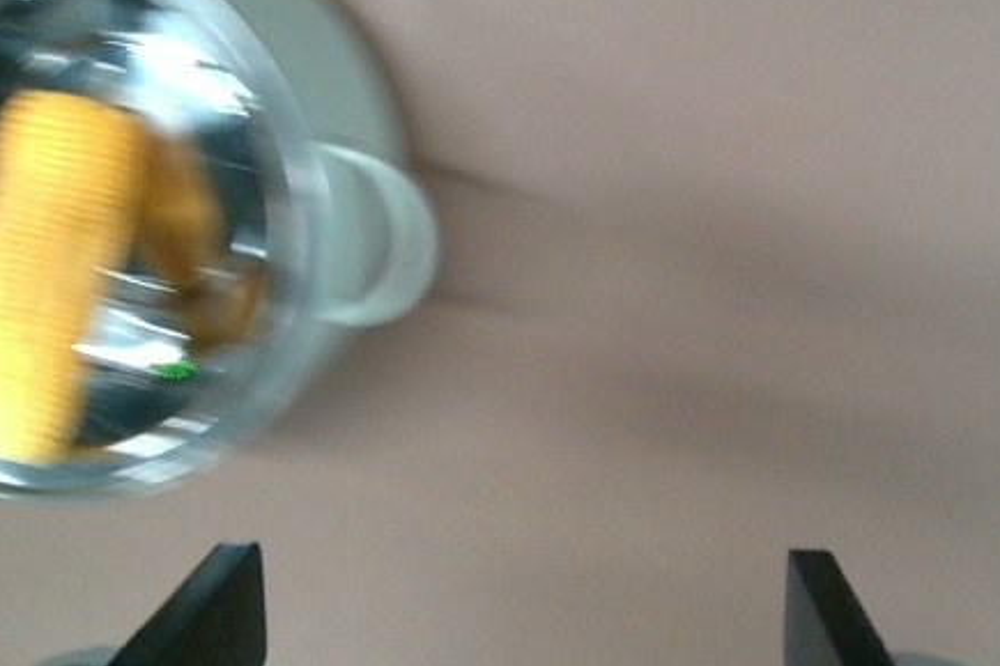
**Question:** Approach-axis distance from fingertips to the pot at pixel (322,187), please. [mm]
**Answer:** 185 millimetres

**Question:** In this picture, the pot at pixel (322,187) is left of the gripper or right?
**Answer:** Left

